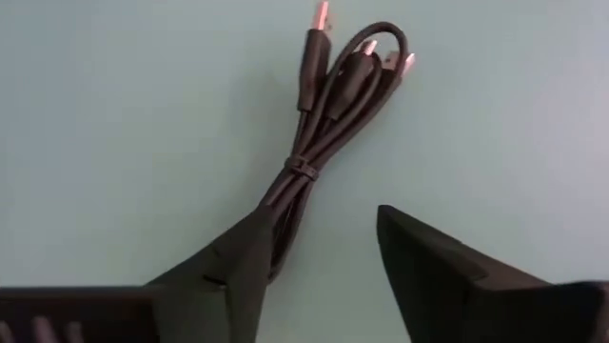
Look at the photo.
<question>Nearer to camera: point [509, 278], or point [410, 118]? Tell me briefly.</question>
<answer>Point [509, 278], it seems.</answer>
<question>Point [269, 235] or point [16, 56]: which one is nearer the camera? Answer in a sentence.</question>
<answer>Point [269, 235] is in front.</answer>
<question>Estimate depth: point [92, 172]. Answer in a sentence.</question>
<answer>It's roughly 140 millimetres from the lens.</answer>
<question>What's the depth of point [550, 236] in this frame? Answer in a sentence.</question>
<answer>It's about 122 millimetres away.</answer>
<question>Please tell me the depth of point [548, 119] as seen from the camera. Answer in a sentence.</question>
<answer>I'd estimate 135 millimetres.</answer>
